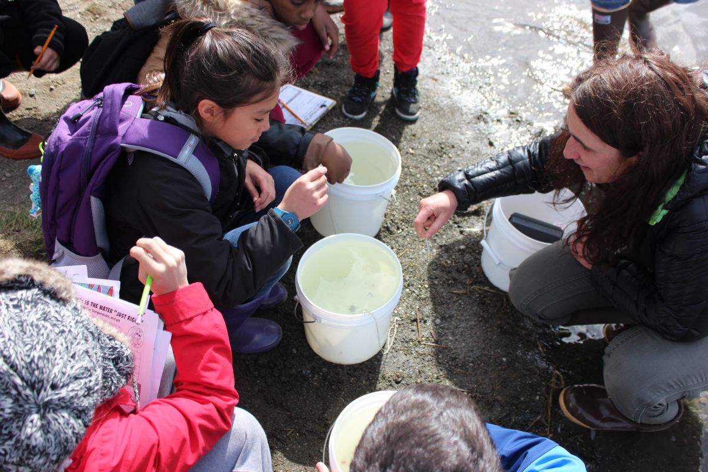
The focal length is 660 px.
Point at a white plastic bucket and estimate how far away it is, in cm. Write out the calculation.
Location: (350, 293)
Opposite edges: (344, 364), (350, 233)
Size in the image = sqrt((350 - 344)^2 + (364 - 233)^2) = 131 px
Real size ≈ 31.8 cm
Distance from the camera = focal length * real size / size in the image = 660 * 31.8 / 131 = 160.2 cm
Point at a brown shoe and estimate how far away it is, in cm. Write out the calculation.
Location: (602, 410)
Opposite edges: (558, 397), (666, 428)
Size in the image = sqrt((666 - 558)^2 + (428 - 397)^2) = 112 px
Real size ≈ 26.5 cm
Distance from the camera = focal length * real size / size in the image = 660 * 26.5 / 112 = 156.2 cm
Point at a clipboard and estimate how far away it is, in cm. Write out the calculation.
Location: (303, 105)
Opposite edges: (278, 99), (328, 110)
Size in the image = sqrt((328 - 278)^2 + (110 - 99)^2) = 51 px
Real size ≈ 17.1 cm
Distance from the camera = focal length * real size / size in the image = 660 * 17.1 / 51 = 221.3 cm
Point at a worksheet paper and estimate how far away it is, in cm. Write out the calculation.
Location: (134, 336)
Opposite edges: (78, 285), (159, 384)
Size in the image = sqrt((159 - 78)^2 + (384 - 285)^2) = 128 px
Real size ≈ 23.2 cm
Distance from the camera = focal length * real size / size in the image = 660 * 23.2 / 128 = 119.6 cm
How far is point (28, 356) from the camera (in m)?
0.935
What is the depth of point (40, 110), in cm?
211.6
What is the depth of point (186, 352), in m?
1.177
